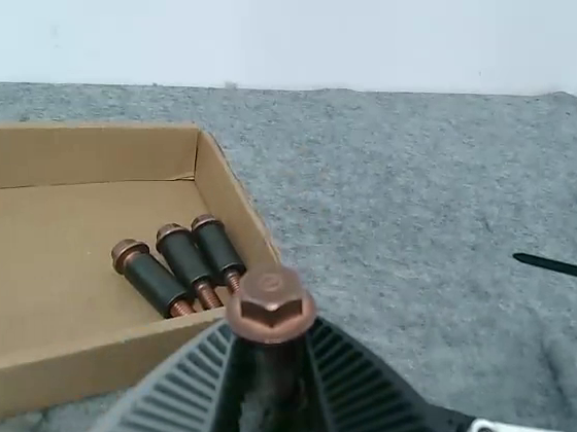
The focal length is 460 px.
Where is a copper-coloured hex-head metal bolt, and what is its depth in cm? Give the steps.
Location: (134, 262)
Edge pixels: (140, 292), (164, 268)
Apparent size = √((164 − 140)² + (292 − 268)²) = 34 px
Actual size ≈ 1.6 cm
Distance from the camera = focal length × actual size ÷ apparent size = 460 × 1.6 ÷ 34 = 21.6 cm
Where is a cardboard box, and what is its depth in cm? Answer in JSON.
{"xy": [47, 293], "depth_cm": 22.7}
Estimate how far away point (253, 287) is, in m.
0.11
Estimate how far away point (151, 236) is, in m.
0.27
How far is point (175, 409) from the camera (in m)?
0.09
